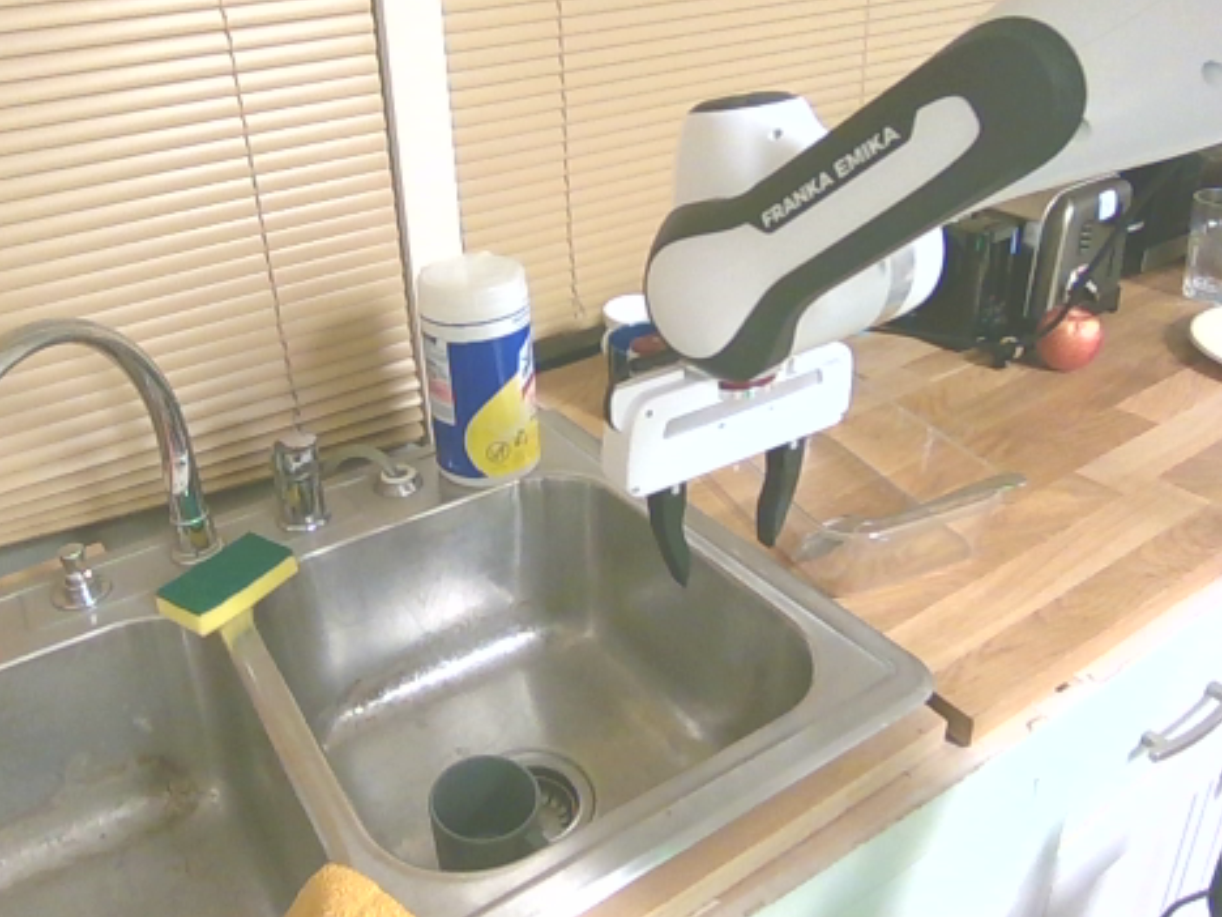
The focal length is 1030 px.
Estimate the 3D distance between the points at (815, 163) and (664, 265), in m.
0.106
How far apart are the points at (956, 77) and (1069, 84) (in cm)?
4.1
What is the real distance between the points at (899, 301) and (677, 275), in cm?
13.3
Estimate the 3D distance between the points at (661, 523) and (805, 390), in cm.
14.0
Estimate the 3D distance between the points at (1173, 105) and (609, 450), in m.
0.394
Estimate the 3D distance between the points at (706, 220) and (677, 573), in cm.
32.4
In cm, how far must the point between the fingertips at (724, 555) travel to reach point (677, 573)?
5.0
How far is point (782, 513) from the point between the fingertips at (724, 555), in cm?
5.4
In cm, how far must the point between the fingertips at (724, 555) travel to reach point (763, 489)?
5.8
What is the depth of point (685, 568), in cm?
75.2
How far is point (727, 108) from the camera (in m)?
0.622
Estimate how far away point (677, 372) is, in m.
0.692
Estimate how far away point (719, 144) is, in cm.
62.2
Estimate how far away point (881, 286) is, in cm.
55.7
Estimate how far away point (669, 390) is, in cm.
67.7
